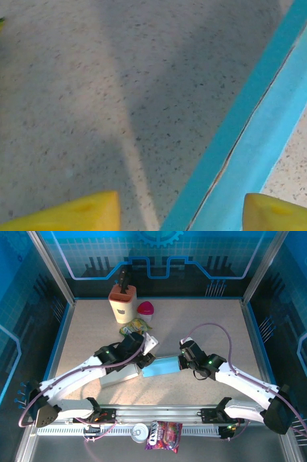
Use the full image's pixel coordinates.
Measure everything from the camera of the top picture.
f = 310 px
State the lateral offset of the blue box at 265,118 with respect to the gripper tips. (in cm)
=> 4.5 cm right
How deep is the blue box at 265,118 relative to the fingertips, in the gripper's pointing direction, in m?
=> about 0.077 m
